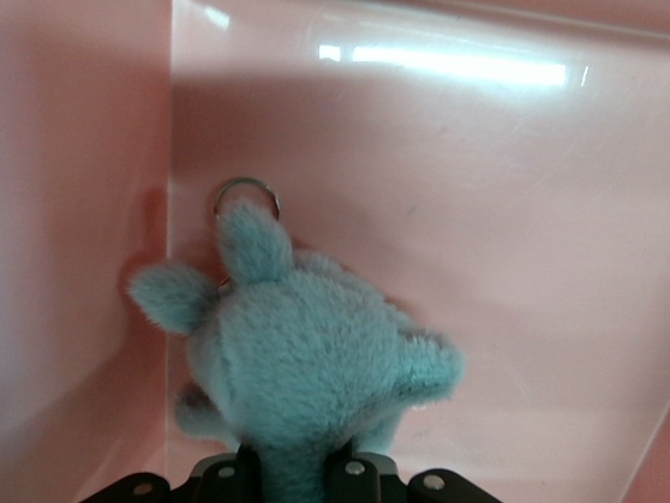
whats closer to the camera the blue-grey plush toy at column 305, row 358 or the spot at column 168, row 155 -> The blue-grey plush toy at column 305, row 358 sits closer.
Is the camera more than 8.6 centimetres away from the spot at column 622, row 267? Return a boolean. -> true
